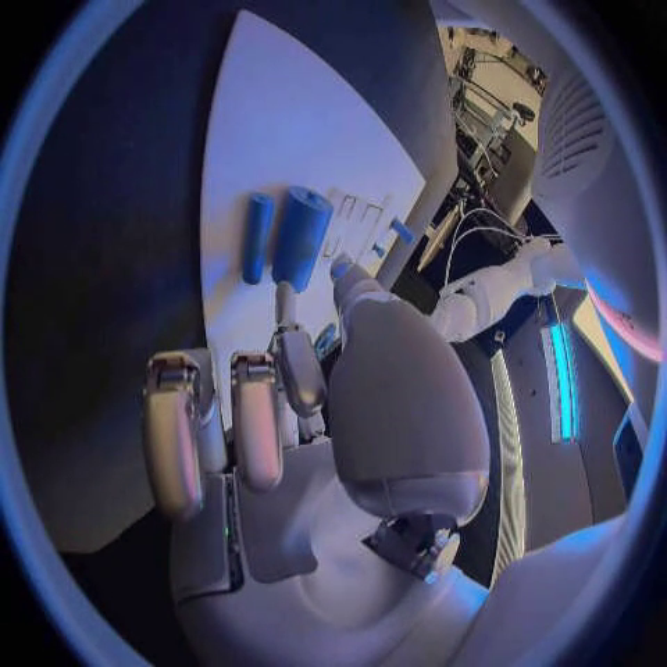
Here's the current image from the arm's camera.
Looking at this photo, what's the depth of point (302,182)?
121 mm
If you measured straight from point (243,271) to point (399,182) with a ruler, what would you get?
240 mm
Need depth of point (171,216) from the camera.
69 mm
Measure the straight-line distance from point (302,182) to point (370,234).
152 mm
Is point (399,182) more distant from the camera than 100 mm?
Yes
What distance separates point (243,271) from the camera?
118 mm
checking depth order, point (370,234) or point (299,127) nearer the camera?
Point (299,127)
So how far is point (299,127) from point (171,216)?
86 mm
